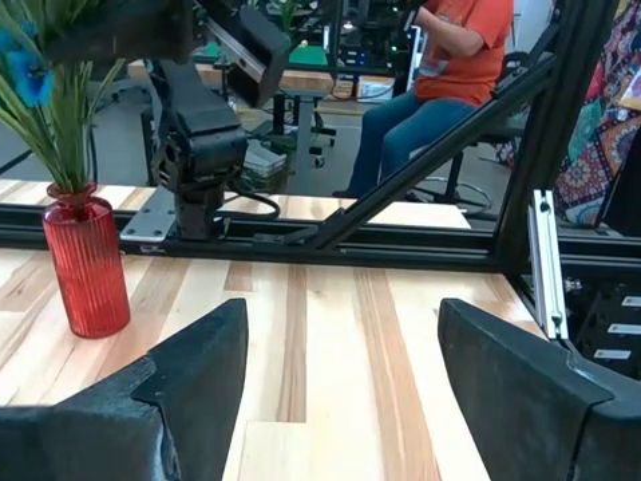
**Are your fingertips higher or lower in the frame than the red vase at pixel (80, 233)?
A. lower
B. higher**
A

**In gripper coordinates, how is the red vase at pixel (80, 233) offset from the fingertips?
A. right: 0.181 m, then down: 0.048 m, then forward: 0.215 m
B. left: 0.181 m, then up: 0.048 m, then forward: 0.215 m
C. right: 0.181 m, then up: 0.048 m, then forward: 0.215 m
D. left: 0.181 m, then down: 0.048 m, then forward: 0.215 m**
D

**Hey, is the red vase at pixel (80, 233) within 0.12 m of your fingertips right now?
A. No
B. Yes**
A

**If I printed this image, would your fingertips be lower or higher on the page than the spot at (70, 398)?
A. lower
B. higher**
B

